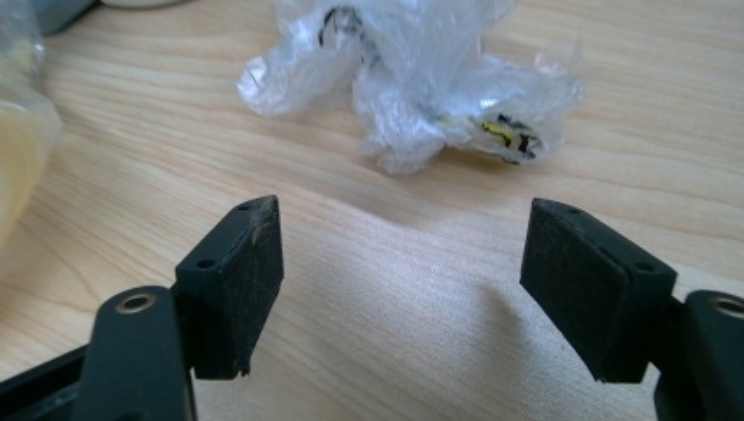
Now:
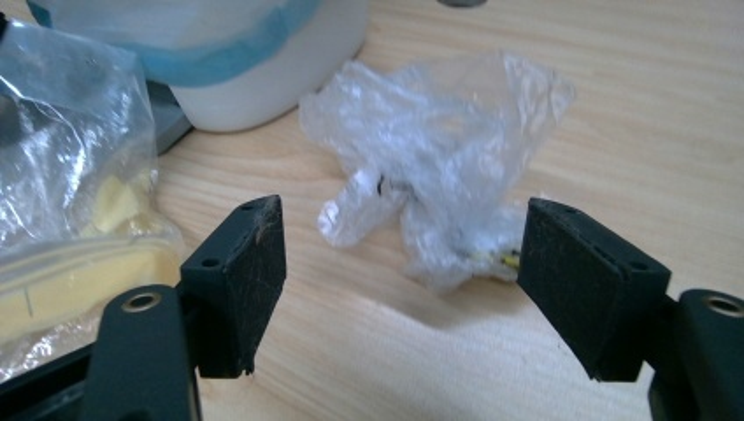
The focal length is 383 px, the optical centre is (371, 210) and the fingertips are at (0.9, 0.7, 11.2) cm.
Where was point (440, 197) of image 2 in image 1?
[400, 35]
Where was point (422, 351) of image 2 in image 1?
[381, 251]
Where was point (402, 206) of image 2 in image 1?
[354, 67]
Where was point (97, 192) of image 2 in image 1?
out of view
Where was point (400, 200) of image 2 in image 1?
[347, 48]
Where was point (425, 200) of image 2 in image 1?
[379, 37]
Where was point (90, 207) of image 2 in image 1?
out of view
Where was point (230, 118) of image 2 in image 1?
out of view
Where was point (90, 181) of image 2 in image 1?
out of view
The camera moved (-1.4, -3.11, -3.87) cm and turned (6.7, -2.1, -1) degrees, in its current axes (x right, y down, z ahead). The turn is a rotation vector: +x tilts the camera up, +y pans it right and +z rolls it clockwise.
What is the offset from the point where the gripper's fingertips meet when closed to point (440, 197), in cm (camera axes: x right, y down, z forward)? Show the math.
Same point in image 1: (400, 35)
Lens distortion: small
With the camera's turn undone = (400, 35) rotated by (-6.7, 2.1, 1) degrees = (415, 87)
Parallax in y = 87 - 197 = -110 px
Pixels from centre = 87 - 210 = -123 px
Depth = (focal length * move down - pixels from centre * move ahead) / parallax = (383 * (-3.11) - (-123) * (-3.87)) / (-110) = (-1191.13 - 476.01) / (-110) = -1667.14 / (-110) = 15.2 cm
Right of the camera = (x - centre x) * depth / focal length = (440 - 371) * 15.2 / 383 = 2.7 cm
Down from the camera = (y - centre y) * depth / focal length = (197 - 210) * 15.2 / 383 = -0.5 cm
Offset = (right, down, depth) - fingertips = (2.7, -0.5, 15.2) - (0.9, 0.7, 11.2) = (1.8, -1.2, 4.0) cm
Would closing now pinch that exact spot? no
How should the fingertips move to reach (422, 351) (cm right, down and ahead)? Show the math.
Same point in image 1: (381, 251)
Lens distortion: small
With the camera's turn undone = (381, 251) rotated by (-6.7, 2.1, 1) degrees = (394, 297)
Parallax in y = 297 - 351 = -54 px
Pixels from centre = 297 - 210 = 87 px
Depth = (focal length * move down - pixels from centre * move ahead) / parallax = (383 * (-3.11) - 87 * (-3.87)) / (-54) = (-1191.13 - (-336.69)) / (-54) = -854.44 / (-54) = 15.8 cm
Right of the camera = (x - centre x) * depth / focal length = (422 - 371) * 15.8 / 383 = 2.1 cm
Down from the camera = (y - centre y) * depth / focal length = (351 - 210) * 15.8 / 383 = 5.8 cm
Offset = (right, down, depth) - fingertips = (2.1, 5.8, 15.8) - (0.9, 0.7, 11.2) = (1.2, 5.1, 4.6) cm
Would closing now pinch that exact spot? no
